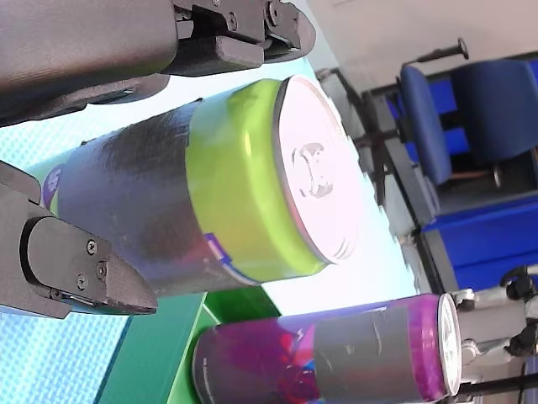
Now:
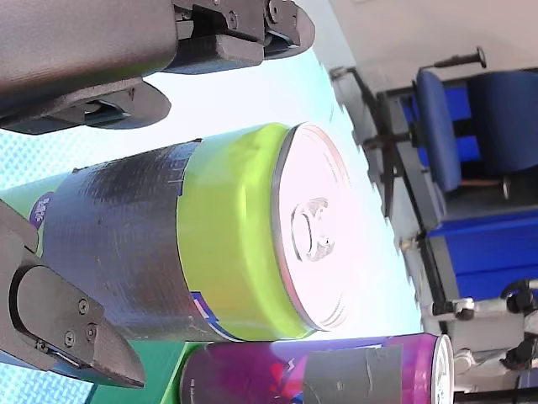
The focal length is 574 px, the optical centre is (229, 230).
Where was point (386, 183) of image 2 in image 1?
[377, 182]
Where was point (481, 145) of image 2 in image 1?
[469, 135]
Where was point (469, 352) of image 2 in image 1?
[473, 342]
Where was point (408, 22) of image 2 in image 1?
[388, 19]
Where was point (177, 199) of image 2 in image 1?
[185, 149]
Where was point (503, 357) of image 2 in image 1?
[507, 344]
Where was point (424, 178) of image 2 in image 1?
[414, 173]
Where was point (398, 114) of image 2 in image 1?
[384, 111]
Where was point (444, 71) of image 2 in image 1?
[427, 66]
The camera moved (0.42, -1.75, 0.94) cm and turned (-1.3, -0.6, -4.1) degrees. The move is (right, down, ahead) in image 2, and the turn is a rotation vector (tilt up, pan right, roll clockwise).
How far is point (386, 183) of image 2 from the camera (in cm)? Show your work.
Match in image 1: (377, 182)
Lens distortion: too large to triangulate
Depth by eye: about 232.7 cm
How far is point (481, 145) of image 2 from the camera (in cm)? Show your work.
Match in image 1: (469, 135)
Lens distortion: too large to triangulate
Depth by eye: about 224.4 cm
